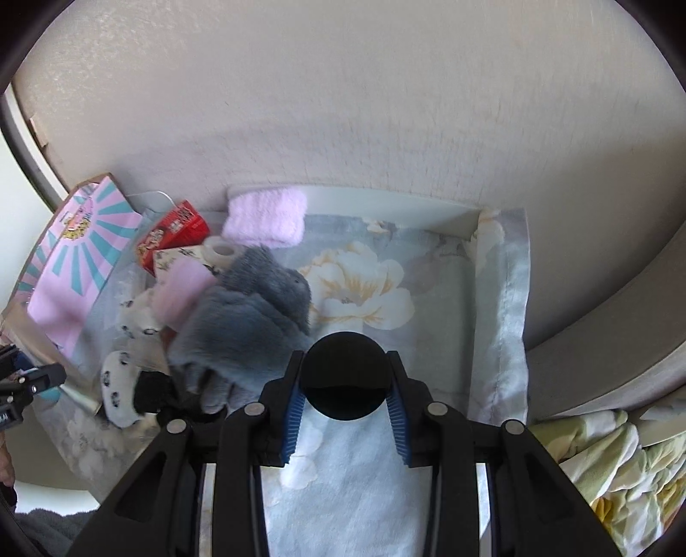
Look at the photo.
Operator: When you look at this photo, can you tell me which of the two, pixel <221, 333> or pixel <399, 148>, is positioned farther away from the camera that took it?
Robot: Pixel <399, 148>.
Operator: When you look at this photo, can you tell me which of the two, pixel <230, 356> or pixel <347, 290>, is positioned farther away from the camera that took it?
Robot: Pixel <347, 290>.
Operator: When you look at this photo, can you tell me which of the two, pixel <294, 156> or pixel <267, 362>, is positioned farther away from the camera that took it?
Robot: Pixel <294, 156>.
